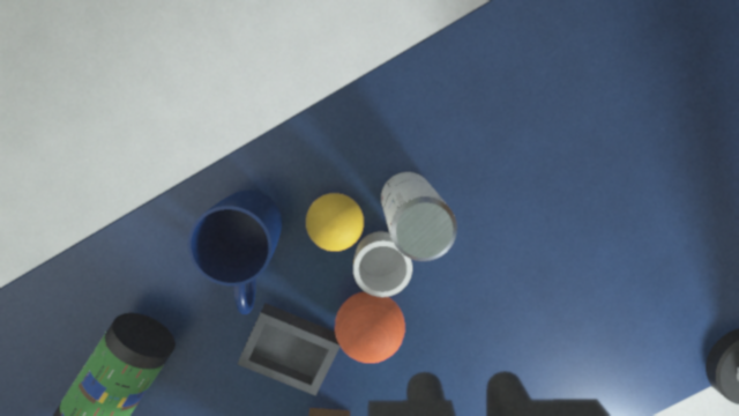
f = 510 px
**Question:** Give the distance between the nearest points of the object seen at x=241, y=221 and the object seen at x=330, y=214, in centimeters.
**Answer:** 2.6 centimetres

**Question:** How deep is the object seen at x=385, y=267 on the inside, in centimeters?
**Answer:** 3.9 centimetres

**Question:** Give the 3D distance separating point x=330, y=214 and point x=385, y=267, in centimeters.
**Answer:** 10.2 centimetres

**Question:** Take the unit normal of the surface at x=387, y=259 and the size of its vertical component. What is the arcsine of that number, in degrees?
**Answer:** 90°

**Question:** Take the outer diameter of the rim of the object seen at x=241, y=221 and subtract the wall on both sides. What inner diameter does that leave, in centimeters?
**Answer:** 6.7 centimetres

